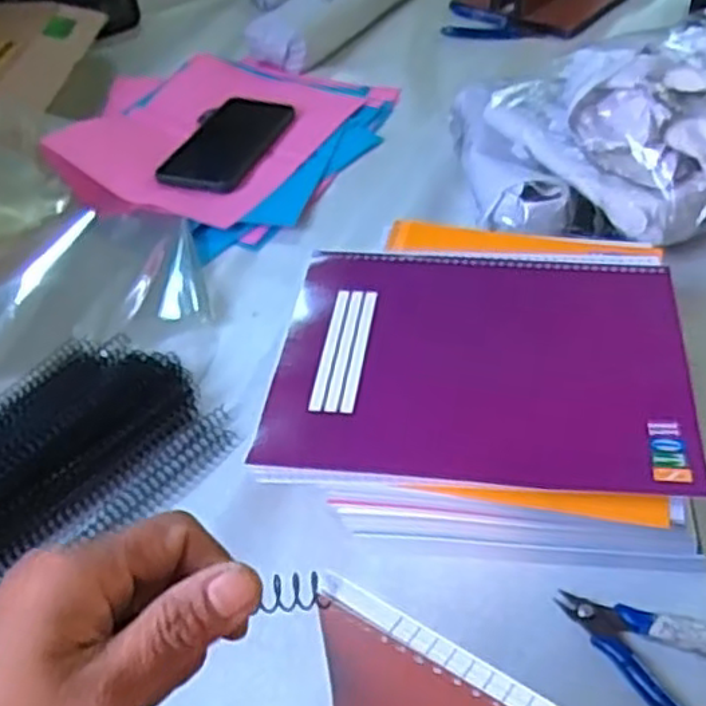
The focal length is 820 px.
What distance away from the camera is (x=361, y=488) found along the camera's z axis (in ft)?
1.550

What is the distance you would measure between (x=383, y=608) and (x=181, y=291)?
0.470 metres

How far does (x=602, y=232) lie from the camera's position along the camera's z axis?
66.0cm

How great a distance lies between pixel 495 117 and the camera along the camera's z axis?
0.714 m

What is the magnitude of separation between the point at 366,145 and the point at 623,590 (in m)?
0.526

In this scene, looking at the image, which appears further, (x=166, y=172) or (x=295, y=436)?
(x=166, y=172)

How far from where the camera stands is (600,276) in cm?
55.7

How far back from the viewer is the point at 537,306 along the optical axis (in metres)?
0.541

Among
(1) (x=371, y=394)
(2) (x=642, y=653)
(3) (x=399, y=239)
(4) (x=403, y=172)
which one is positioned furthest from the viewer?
(4) (x=403, y=172)

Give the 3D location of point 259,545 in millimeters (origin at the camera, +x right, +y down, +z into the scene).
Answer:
(-57, 117, 496)

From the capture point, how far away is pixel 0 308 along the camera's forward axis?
677mm

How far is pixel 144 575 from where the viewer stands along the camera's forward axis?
0.256 metres

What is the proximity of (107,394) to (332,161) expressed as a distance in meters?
0.356

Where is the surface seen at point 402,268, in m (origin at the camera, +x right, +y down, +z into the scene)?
(0.034, -0.057, 0.556)

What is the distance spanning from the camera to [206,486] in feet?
1.759

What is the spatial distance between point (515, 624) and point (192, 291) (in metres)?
0.376

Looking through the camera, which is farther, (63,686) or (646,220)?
(646,220)

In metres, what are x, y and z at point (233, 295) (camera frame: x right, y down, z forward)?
(-0.098, -0.047, 0.680)

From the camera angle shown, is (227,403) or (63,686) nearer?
(63,686)

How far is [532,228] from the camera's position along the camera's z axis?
0.657 metres

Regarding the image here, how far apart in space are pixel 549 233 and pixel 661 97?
14.7 centimetres

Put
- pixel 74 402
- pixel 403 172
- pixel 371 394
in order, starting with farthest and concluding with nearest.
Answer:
pixel 403 172, pixel 74 402, pixel 371 394

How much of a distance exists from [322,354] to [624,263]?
22.7 centimetres
